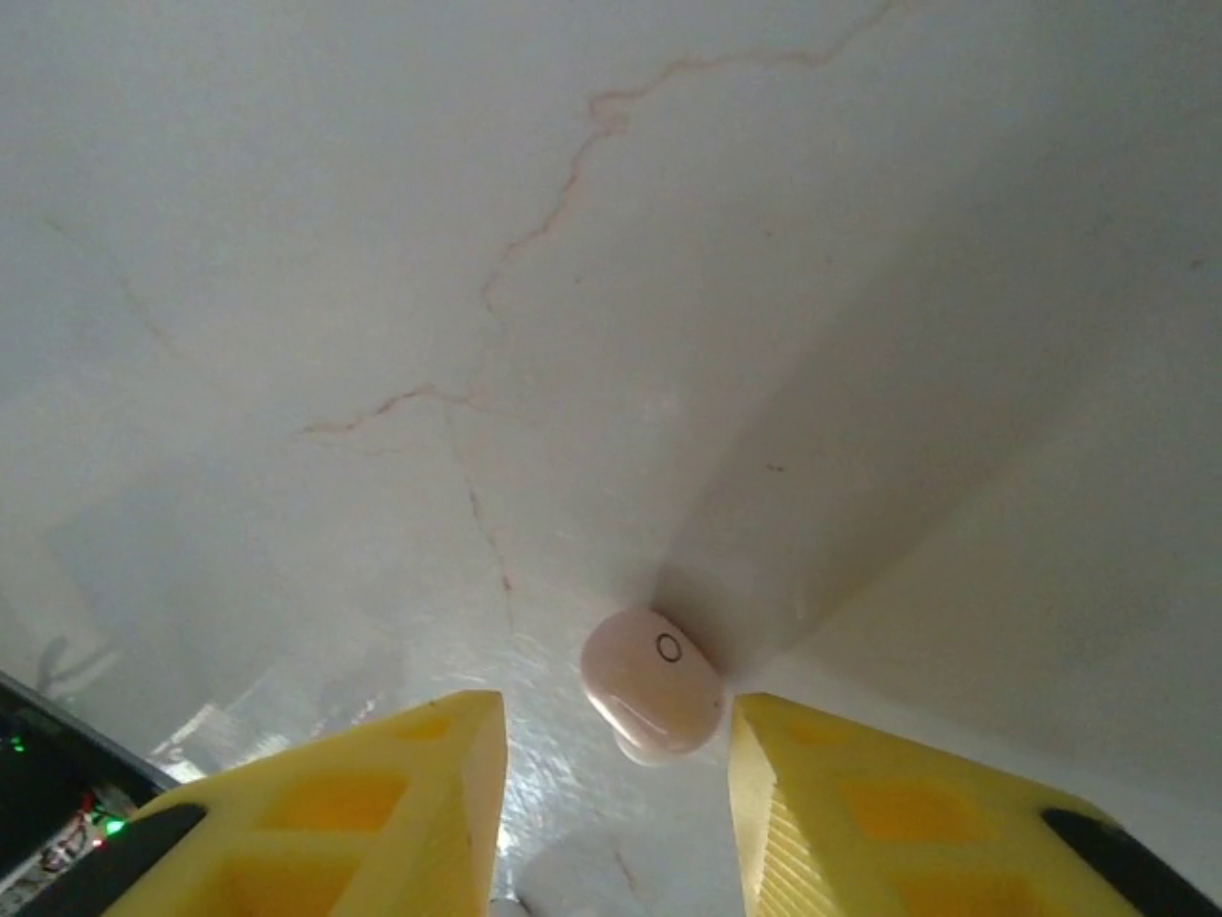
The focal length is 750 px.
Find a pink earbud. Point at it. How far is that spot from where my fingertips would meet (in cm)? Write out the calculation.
Where the fingertips would meet: pixel (618, 727), depth ~ 9.4 cm
Pink earbud: pixel (646, 677), depth ~ 10.1 cm
Forward = object depth - fingertip depth = 10.1 - 9.4 = 0.7 cm
Right of the fingertips ~ 0.4 cm
Down from the fingertips ~ -0.4 cm
Total distance = sqrt(forward**2 + right**2 + down**2) = sqrt(0.7**2 + 0.4**2 + (-0.4)**2) = 0.9 cm
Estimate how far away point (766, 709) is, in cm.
8.3
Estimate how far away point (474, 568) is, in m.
0.126
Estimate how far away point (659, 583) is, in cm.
10.5
